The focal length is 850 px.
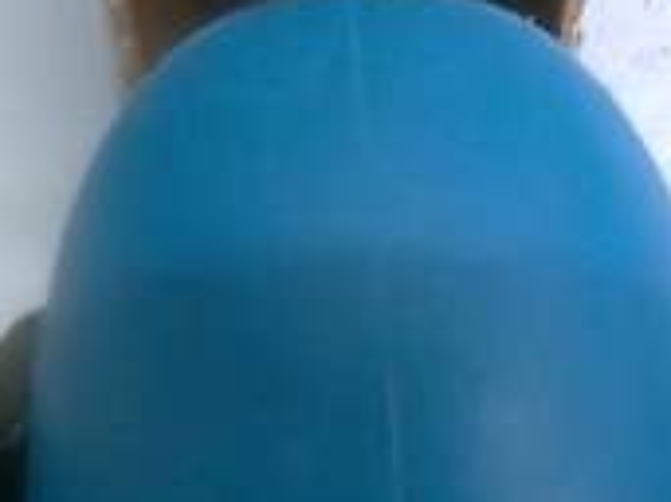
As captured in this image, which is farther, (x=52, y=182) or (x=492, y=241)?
(x=52, y=182)

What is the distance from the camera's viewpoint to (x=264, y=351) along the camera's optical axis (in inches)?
2.59

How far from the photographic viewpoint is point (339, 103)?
7.6 centimetres

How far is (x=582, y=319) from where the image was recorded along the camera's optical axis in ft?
0.228

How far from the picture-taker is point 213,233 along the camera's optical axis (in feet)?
0.231

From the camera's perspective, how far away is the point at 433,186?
0.236 feet

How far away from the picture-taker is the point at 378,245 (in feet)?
0.225

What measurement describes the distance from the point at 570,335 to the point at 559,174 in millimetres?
15

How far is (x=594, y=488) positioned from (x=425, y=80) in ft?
0.124

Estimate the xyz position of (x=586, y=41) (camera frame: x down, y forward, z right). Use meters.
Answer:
(-0.081, 0.352, 0.097)

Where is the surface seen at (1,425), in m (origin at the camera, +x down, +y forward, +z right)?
(0.016, 0.076, -0.031)

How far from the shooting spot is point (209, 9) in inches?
13.39

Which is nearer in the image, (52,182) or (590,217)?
(590,217)

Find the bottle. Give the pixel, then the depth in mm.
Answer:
(382,429), 63 mm

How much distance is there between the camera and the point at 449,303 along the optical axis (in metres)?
0.067
